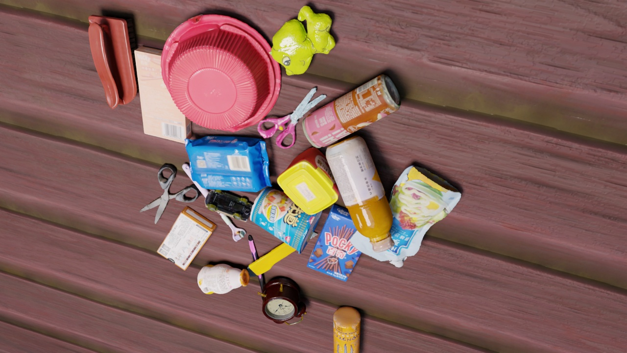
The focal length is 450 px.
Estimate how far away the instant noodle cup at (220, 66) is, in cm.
69.2
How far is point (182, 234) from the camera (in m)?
0.943
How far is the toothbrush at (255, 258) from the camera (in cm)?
96.5
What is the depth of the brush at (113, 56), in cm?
73.2
